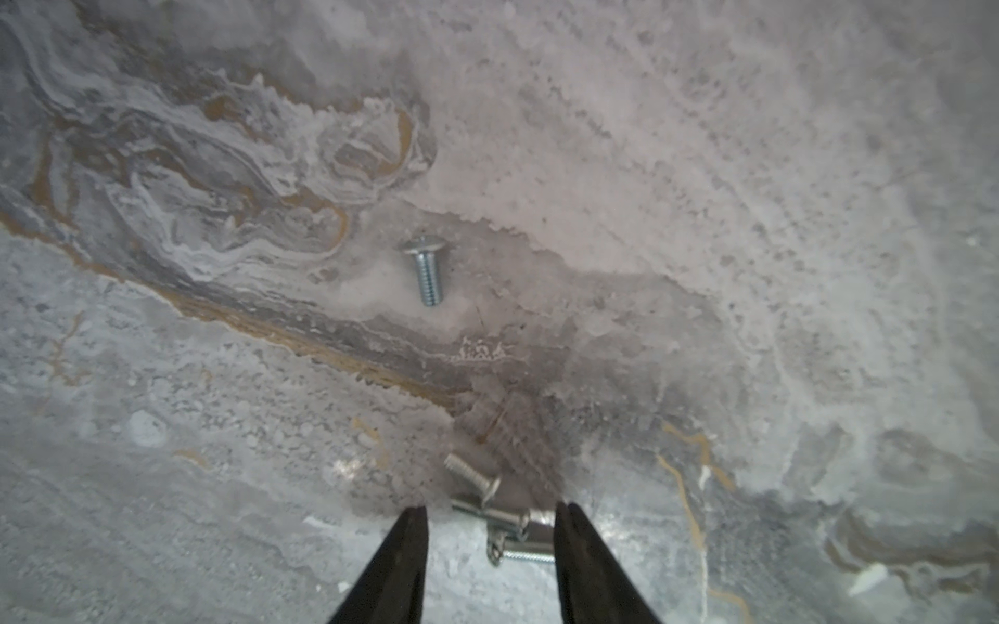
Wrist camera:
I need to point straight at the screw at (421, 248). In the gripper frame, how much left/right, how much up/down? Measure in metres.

Move 0.016 metres to the left and 0.065 metres up.

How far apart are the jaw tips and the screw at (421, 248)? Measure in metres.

Something like 0.069 metres.

